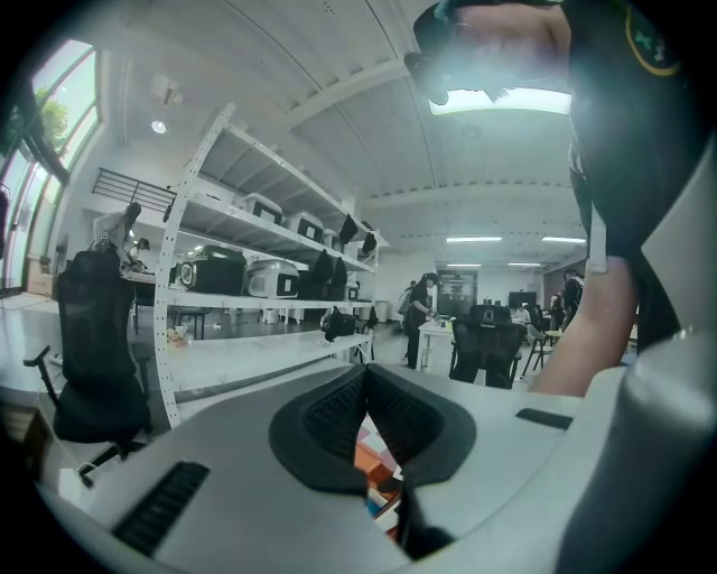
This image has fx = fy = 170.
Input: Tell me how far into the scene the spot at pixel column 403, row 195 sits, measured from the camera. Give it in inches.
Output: 103.6 inches
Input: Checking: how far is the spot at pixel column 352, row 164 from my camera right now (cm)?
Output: 204.9 centimeters
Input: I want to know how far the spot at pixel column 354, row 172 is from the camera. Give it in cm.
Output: 221.7 centimeters
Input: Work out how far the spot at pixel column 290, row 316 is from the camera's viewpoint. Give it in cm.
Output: 400.4 centimeters
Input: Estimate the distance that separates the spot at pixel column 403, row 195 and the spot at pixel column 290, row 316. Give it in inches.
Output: 144.4 inches
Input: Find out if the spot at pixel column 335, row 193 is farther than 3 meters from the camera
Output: no
